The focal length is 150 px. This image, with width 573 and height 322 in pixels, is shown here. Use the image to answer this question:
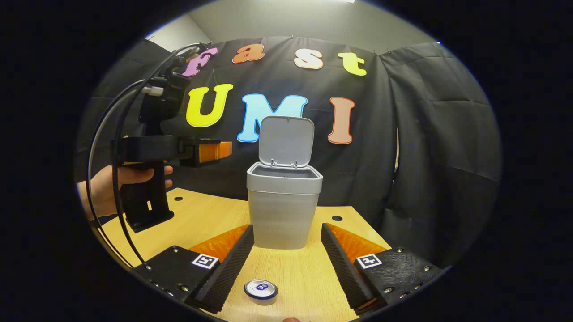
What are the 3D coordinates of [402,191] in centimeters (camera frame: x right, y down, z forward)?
(62.7, 16.4, 59.1)

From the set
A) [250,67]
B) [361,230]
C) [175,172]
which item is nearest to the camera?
[361,230]

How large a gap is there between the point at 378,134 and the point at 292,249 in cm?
78.8

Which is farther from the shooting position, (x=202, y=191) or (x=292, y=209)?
(x=202, y=191)

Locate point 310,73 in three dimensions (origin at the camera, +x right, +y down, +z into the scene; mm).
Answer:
(126, -608, 657)

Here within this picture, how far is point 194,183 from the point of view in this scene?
73.9cm

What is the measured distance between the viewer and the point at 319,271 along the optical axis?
0.946 ft

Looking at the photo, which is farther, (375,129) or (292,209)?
(375,129)

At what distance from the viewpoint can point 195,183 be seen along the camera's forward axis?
0.740m

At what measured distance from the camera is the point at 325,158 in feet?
2.491

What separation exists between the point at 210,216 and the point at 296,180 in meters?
0.433

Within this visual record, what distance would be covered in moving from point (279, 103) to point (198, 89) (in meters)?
0.542

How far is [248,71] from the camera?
642 millimetres

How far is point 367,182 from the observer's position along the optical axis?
2.517 feet

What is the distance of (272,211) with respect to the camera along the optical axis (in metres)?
0.350

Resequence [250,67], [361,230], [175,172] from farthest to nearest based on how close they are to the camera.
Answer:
[175,172], [250,67], [361,230]

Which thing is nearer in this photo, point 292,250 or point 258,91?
point 292,250

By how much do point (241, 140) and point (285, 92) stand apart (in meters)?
0.368

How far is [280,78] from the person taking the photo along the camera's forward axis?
65.7cm

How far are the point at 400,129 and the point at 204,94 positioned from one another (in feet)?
3.825

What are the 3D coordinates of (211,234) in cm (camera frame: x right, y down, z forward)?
(-27.0, 27.1, 38.4)

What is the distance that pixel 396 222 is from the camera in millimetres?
599

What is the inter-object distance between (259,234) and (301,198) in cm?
18.8
